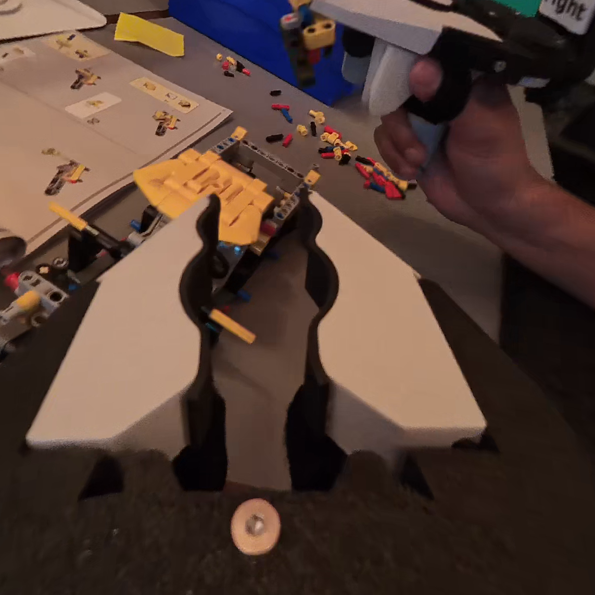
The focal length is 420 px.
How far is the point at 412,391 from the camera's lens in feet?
0.246

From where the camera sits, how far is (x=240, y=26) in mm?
483

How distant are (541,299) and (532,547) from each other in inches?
13.61

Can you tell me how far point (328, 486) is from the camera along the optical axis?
8.30 inches

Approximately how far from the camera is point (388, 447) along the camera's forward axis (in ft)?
0.230

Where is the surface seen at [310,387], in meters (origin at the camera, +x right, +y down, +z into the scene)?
(0.002, 0.016, 0.083)

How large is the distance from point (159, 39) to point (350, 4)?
1.198ft

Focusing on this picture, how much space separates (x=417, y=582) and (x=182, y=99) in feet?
1.361

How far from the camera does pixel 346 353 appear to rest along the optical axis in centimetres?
8.0

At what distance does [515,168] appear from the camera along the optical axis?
275 millimetres

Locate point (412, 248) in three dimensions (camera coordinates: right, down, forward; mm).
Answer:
(98, -46, 369)

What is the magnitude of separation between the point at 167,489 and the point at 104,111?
0.348m

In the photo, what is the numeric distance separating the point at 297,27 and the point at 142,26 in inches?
14.57

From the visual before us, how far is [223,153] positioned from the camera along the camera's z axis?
0.281 meters

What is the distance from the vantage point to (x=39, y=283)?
182 mm

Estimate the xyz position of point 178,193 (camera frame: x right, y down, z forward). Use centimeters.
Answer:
(-6.0, -5.3, 19.9)

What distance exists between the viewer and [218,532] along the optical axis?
5.3 cm

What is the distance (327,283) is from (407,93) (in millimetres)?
178
